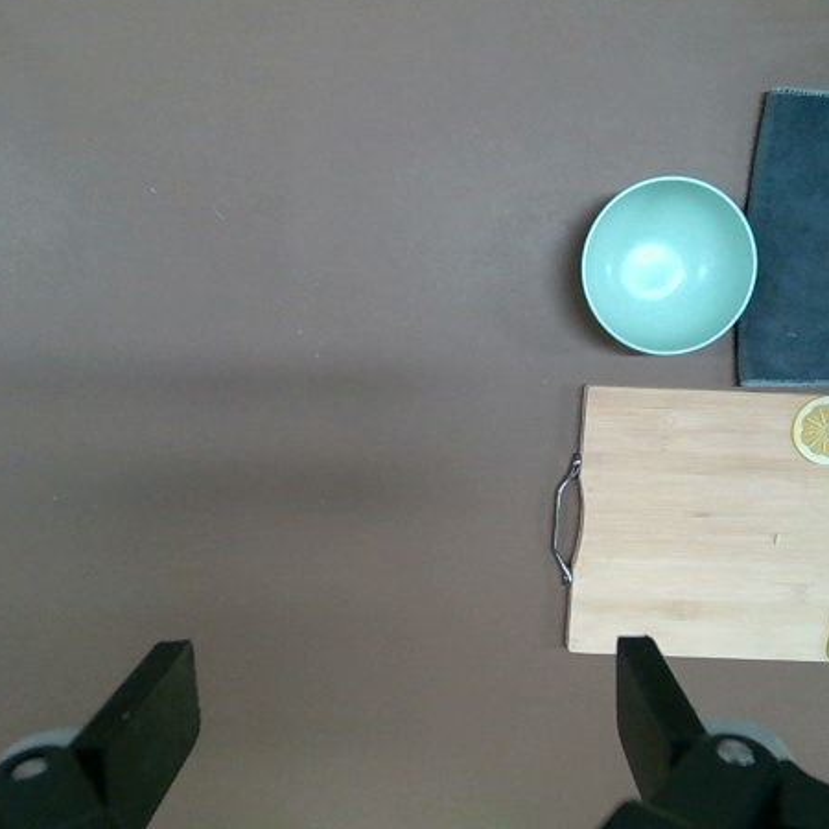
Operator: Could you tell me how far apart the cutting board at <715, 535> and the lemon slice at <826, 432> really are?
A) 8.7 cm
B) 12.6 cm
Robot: B
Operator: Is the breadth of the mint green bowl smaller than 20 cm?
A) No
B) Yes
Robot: B
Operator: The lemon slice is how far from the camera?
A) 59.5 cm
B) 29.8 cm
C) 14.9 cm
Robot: A
